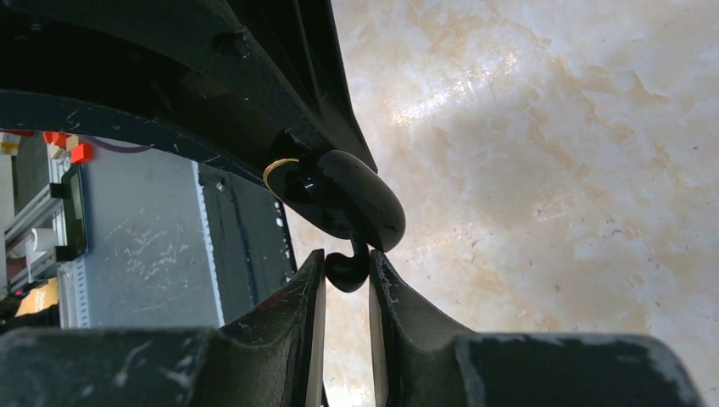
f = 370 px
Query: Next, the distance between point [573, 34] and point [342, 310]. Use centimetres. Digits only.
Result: 28.0
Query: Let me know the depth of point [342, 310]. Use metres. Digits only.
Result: 0.336
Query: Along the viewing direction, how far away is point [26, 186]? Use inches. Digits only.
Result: 125.0
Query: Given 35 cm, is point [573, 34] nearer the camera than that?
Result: Yes
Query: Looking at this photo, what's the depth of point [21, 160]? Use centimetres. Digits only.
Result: 329.4
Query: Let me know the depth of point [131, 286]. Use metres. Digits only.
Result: 0.538
